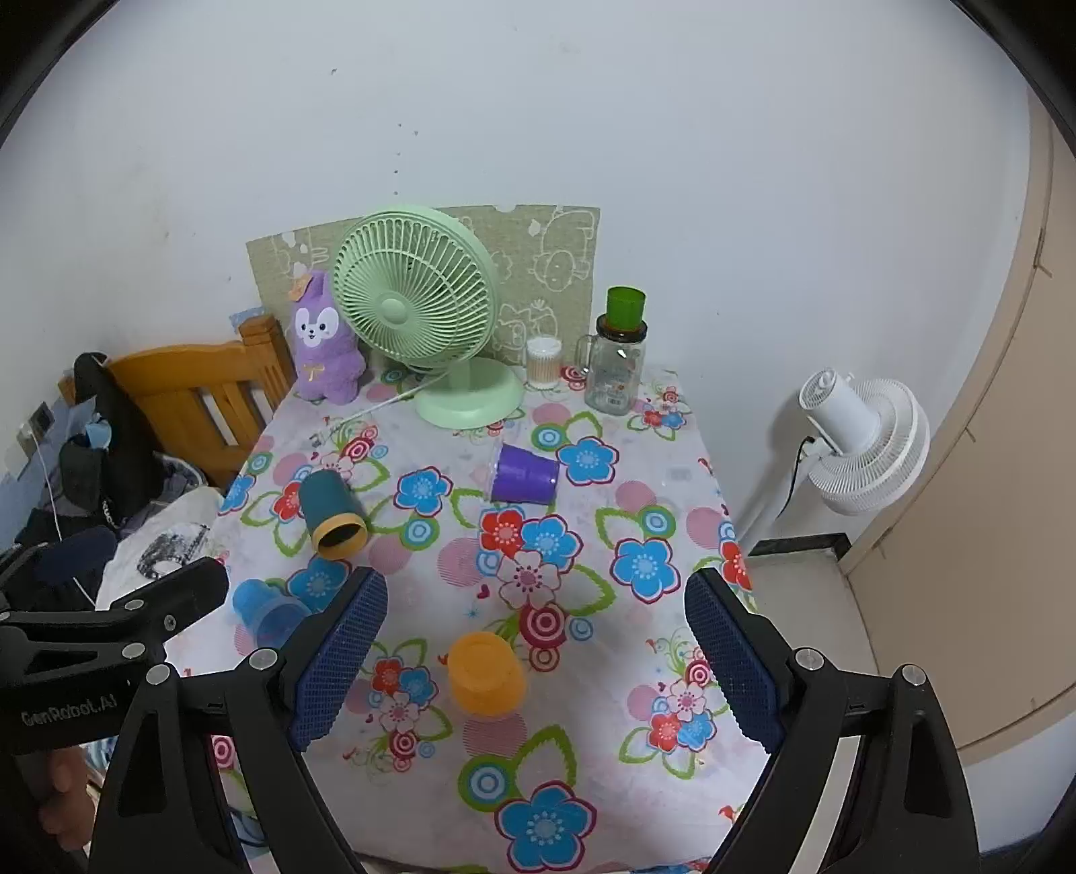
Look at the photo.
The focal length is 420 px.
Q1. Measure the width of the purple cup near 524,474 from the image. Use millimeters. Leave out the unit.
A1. 71

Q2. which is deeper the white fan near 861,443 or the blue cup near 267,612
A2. white fan

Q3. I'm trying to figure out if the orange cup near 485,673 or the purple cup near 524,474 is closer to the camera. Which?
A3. orange cup

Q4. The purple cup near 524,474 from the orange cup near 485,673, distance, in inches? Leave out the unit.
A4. 9.3

